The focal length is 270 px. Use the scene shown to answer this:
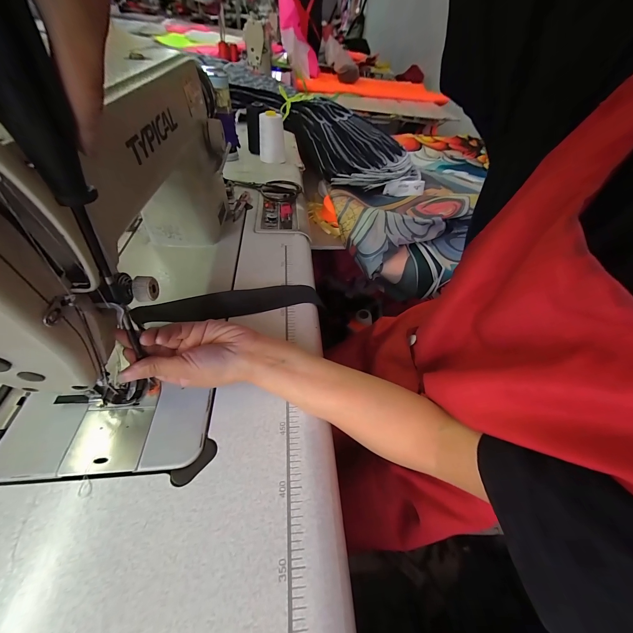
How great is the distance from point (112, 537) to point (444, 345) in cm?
34.0

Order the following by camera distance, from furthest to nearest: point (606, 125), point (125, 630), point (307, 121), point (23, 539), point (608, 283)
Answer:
point (307, 121) → point (23, 539) → point (125, 630) → point (606, 125) → point (608, 283)

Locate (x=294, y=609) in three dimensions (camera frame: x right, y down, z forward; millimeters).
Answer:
(-15, 200, 182)

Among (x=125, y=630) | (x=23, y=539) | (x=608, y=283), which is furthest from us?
(x=23, y=539)

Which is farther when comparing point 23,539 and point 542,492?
point 23,539

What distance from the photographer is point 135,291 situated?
193 mm

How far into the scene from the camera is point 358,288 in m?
1.220

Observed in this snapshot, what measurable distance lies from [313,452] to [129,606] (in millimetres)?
156

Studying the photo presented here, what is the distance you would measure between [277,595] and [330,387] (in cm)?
15.0

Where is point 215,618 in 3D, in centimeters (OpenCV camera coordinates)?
(-6.7, 20.0, 17.6)

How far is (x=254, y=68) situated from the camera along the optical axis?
1.527 m

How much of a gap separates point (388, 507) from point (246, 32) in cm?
210.8

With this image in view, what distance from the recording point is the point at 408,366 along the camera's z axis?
0.418 m

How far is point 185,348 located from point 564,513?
0.297 metres

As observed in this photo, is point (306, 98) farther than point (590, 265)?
Yes

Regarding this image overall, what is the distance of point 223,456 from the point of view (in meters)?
0.240

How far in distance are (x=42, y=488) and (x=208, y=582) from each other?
157 mm

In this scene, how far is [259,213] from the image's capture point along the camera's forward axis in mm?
513

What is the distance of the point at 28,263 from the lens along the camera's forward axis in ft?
0.450

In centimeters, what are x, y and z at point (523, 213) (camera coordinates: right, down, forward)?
(14.8, -7.4, 19.0)

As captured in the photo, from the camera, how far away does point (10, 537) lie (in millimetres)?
195

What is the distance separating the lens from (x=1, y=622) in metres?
0.170
